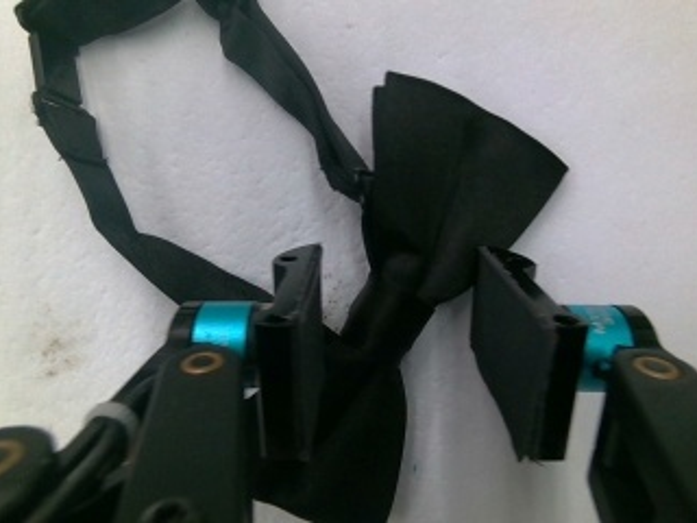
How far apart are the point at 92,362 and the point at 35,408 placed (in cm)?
2.1

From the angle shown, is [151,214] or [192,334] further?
[151,214]

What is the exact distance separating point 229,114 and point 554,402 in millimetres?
102

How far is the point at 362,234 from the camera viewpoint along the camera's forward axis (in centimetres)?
11.2

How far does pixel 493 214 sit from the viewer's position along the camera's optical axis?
94mm

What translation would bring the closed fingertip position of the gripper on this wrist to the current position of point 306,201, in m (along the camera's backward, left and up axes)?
(-0.008, 0.022, 0.023)

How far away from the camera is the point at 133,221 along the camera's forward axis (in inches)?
5.01

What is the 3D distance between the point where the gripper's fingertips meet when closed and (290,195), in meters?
0.036

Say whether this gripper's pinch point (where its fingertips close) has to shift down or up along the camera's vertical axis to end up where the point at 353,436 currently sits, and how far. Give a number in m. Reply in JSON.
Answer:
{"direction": "down", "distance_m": 0.027}

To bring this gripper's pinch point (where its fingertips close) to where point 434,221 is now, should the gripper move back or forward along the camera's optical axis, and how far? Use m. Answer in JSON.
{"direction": "back", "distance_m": 0.019}

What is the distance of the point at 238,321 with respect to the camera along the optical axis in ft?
0.255

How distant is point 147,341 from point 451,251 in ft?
0.275

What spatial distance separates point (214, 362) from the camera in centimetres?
6.8

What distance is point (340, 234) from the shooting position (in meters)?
0.120

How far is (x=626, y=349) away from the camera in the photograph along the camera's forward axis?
0.069 metres

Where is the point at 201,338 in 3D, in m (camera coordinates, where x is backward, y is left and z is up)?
(-0.076, 0.024, -0.012)

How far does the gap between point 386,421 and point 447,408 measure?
26mm

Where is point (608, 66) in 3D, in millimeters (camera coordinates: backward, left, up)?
(-113, -63, 47)

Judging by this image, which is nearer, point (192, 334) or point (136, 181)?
point (192, 334)

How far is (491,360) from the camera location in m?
0.089

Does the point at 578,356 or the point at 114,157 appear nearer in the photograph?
the point at 578,356

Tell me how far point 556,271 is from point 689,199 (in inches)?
1.38

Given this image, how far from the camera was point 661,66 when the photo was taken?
0.112 metres

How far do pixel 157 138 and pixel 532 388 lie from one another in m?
0.110

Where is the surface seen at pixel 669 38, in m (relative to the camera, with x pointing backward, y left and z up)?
(-0.112, -0.077, 0.054)
